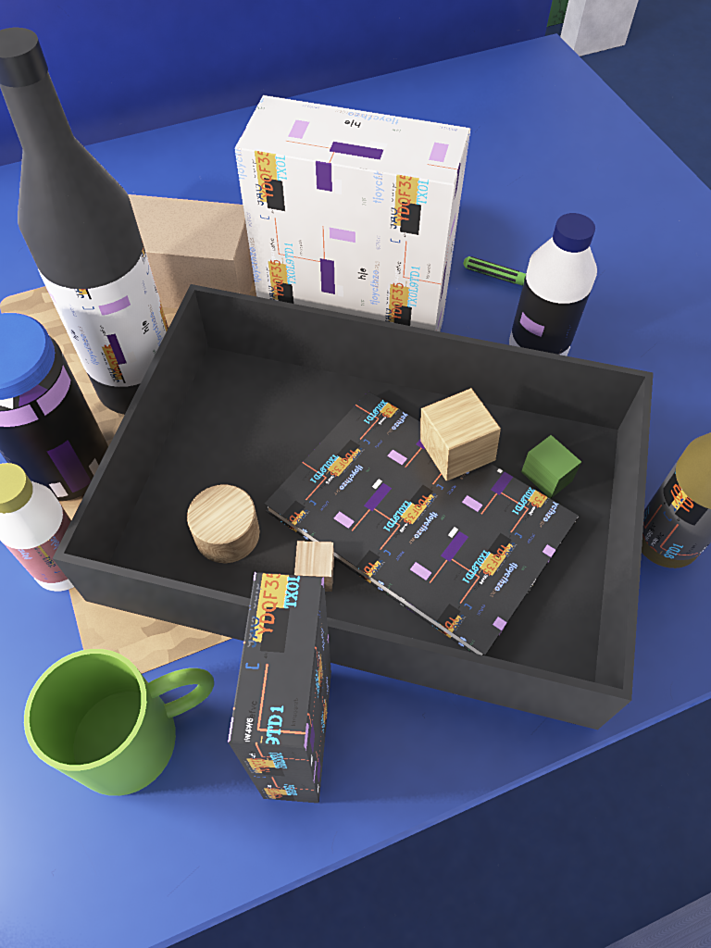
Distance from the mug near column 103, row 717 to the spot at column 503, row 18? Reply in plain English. The direct distance between the spot at column 503, row 18 and the mug near column 103, row 717 works out to 0.943 meters.
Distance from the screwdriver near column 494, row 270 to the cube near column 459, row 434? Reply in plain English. The direct distance between the cube near column 459, row 434 and the screwdriver near column 494, row 270 works out to 0.241 meters.
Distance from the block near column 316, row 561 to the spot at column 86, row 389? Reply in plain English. The direct distance between the spot at column 86, row 389 and the block near column 316, row 561 works out to 0.278 meters.
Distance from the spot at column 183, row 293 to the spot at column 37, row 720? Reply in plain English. The direct distance between the spot at column 37, row 720 and the spot at column 183, row 293 works out to 0.403 meters.
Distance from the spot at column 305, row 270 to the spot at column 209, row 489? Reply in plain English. The direct distance between the spot at column 209, row 489 and the spot at column 305, row 270 works out to 0.192 meters.
